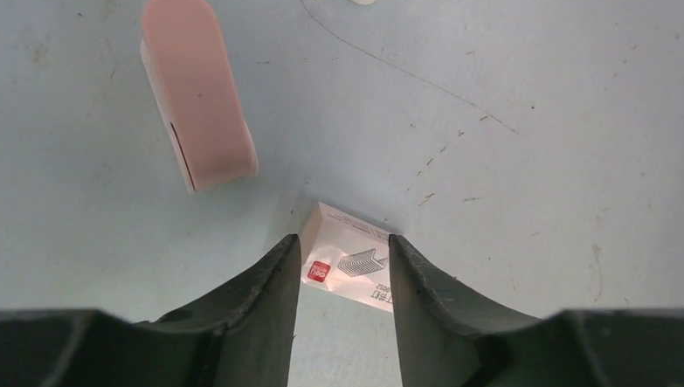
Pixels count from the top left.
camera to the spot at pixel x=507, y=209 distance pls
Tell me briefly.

Somewhere near 226 millimeters.

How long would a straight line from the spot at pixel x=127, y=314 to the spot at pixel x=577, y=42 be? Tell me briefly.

Best guess: 300 millimeters.

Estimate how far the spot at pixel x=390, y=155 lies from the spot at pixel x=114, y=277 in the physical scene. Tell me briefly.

Around 133 millimeters.

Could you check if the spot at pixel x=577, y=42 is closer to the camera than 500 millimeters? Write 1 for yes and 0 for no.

1

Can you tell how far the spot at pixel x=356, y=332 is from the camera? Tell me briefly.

188 millimeters, roughly.

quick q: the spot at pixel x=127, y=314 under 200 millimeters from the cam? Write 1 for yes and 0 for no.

1

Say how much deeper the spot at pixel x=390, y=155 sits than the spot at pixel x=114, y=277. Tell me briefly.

By about 47 millimeters.

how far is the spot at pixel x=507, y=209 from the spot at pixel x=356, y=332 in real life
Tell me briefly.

My estimate is 118 millimeters.

